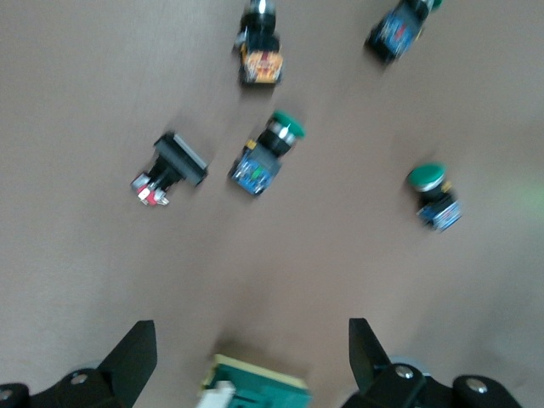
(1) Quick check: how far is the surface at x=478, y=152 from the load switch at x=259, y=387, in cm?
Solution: 38.9
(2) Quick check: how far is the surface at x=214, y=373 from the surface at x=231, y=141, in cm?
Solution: 24.1
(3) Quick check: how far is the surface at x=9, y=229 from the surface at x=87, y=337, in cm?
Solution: 12.2
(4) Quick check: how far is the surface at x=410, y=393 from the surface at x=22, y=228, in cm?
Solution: 31.8
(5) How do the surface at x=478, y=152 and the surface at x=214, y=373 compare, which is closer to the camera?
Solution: surface at x=214, y=373
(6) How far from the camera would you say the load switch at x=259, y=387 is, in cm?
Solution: 34.3
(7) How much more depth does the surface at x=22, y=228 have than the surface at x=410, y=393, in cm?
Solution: 18.6
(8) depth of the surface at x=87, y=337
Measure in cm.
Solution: 31.4
